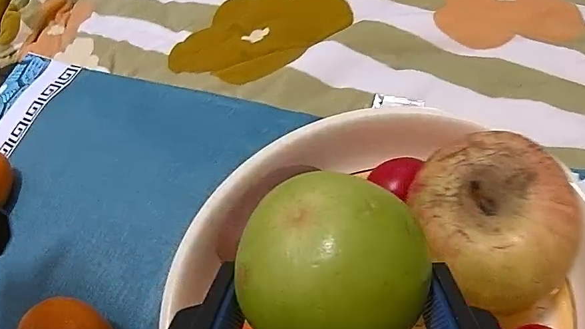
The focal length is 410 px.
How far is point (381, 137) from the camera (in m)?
0.202
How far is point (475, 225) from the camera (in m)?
0.130
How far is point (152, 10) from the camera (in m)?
0.732
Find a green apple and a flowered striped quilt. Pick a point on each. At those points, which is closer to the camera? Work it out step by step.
Green apple: pixel (332, 262), depth: about 8.7 cm
Flowered striped quilt: pixel (543, 22), depth: about 54.8 cm
Comparison: 8.7 < 54.8
Closer: green apple
